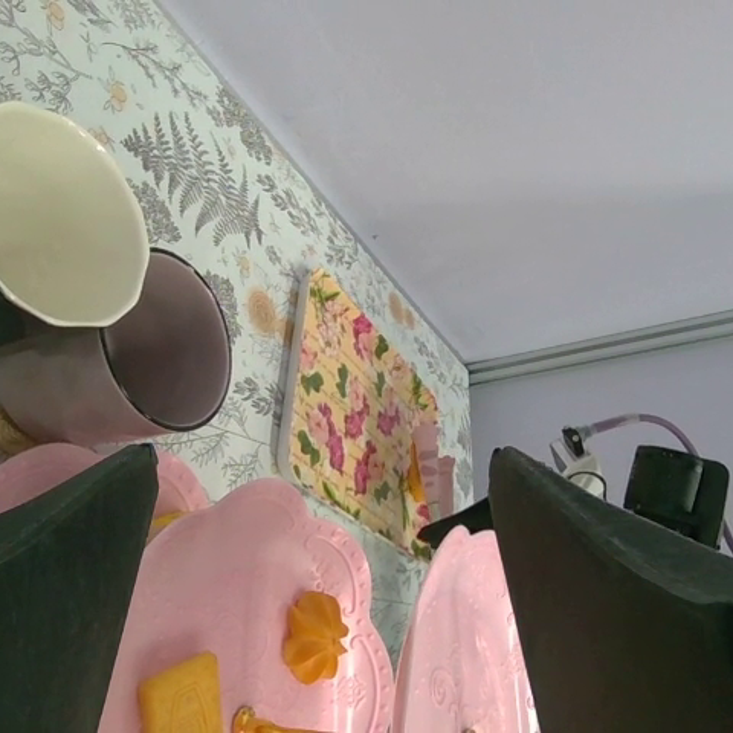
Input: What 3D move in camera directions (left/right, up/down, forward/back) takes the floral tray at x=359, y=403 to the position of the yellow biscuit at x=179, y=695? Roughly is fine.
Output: Left by 83 millimeters / down by 88 millimeters / back by 414 millimeters.
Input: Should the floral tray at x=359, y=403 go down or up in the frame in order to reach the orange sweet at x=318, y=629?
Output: Down.
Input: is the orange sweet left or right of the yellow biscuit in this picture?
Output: Right.
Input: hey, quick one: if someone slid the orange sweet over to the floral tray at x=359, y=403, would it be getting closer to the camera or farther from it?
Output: Farther.
